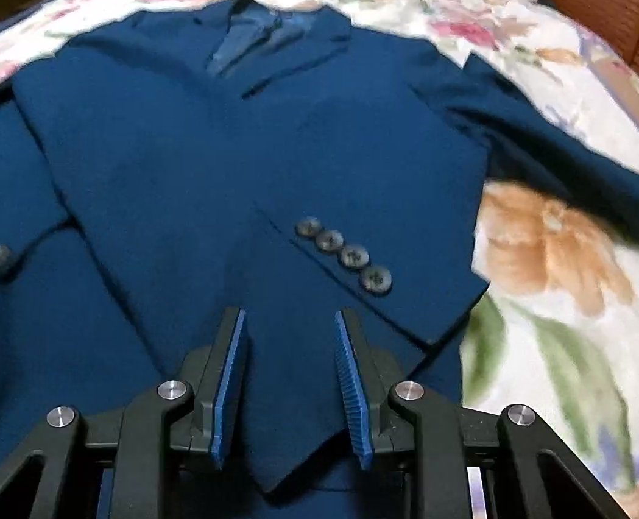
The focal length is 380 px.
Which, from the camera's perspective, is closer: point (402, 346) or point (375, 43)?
point (402, 346)

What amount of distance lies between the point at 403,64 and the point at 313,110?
0.139m

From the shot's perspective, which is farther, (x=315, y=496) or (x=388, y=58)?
(x=388, y=58)

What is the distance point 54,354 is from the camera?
0.393 feet

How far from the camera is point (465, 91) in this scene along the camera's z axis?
26.8 centimetres

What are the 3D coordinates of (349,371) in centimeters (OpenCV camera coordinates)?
(0.8, 2.8, 9.1)

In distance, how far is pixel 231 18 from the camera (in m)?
0.396

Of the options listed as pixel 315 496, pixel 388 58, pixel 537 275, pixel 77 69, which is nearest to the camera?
pixel 315 496

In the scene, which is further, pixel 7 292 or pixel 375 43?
pixel 375 43

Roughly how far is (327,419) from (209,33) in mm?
423

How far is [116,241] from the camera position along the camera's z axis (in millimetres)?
151

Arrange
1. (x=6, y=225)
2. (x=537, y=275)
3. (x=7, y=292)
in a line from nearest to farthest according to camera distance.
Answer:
(x=7, y=292), (x=6, y=225), (x=537, y=275)

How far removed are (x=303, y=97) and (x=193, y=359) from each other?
23.4 centimetres

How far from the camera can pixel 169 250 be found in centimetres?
15.3

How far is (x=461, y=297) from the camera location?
14.5 centimetres

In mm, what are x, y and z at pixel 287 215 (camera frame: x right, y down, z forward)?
(-14, -20, 170)

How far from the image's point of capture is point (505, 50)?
45.4 cm

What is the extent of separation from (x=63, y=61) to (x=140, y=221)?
0.257 m

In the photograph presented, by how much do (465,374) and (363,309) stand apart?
2.43 inches

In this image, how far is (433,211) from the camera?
187 millimetres

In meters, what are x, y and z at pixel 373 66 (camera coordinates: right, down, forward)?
(0.054, -0.179, 0.318)

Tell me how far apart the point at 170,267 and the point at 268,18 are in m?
0.401

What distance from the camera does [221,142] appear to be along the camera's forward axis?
21.1cm
